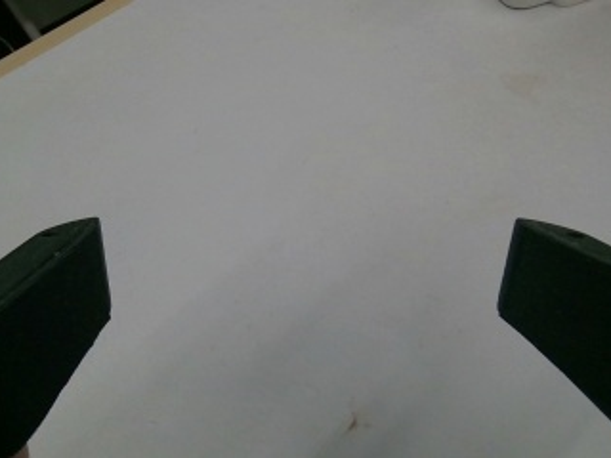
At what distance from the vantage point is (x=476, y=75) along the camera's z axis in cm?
24.9

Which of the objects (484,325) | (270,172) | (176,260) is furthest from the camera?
(270,172)

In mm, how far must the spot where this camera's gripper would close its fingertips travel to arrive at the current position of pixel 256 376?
79

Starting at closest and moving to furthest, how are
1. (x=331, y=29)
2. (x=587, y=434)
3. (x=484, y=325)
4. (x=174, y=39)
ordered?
(x=587, y=434) → (x=484, y=325) → (x=331, y=29) → (x=174, y=39)

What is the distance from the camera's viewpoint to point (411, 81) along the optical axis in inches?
10.02

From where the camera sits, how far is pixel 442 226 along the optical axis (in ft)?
0.63

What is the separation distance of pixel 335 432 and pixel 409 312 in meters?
0.06

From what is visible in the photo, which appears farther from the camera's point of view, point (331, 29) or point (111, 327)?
point (331, 29)

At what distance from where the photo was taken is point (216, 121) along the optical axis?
25.9 centimetres

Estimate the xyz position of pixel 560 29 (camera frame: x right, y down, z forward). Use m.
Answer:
(0.154, -0.121, 0.262)

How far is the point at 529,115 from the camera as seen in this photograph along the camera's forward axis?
225 mm

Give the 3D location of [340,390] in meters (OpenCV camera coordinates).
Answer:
(0.013, 0.060, 0.156)

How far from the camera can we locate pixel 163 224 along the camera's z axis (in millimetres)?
215

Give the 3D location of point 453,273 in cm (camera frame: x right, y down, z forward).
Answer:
(6.1, 1.9, 17.8)

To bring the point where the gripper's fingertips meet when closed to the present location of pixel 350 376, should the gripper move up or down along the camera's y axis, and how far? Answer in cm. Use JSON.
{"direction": "down", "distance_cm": 5.4}

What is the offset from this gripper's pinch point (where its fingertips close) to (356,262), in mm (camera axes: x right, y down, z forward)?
(21, 13, 75)

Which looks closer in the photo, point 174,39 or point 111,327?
point 111,327

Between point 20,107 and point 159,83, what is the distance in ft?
0.39

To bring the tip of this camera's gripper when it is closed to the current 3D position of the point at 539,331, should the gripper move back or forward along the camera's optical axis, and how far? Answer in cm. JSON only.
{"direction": "back", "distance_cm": 2.1}

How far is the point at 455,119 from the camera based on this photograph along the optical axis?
0.757 feet

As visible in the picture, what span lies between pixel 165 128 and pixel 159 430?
18.2 cm

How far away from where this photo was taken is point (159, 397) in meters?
0.16

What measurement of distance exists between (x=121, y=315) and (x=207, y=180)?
86 mm

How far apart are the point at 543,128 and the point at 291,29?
18.8cm

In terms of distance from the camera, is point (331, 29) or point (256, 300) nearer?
point (256, 300)

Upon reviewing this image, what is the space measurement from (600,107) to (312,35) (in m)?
0.18

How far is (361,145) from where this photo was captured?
0.749 ft
